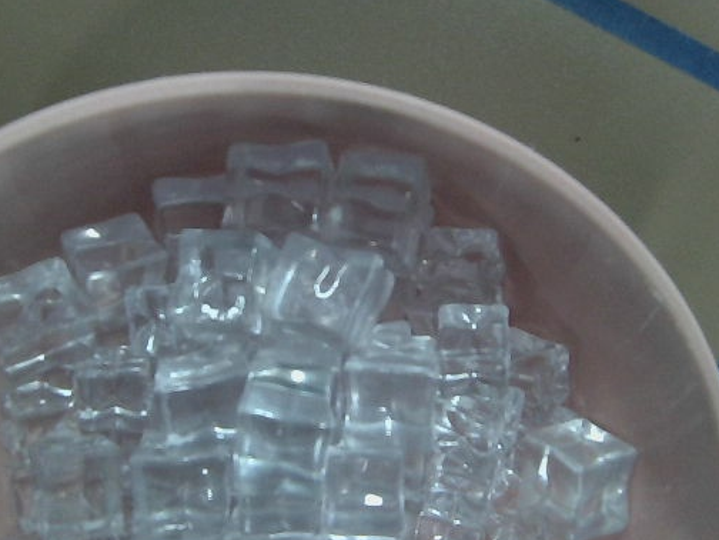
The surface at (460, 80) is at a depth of 8 inches.
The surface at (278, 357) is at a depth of 6 inches.
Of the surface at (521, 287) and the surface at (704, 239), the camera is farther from the surface at (704, 239).
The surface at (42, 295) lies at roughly 7 inches from the camera.
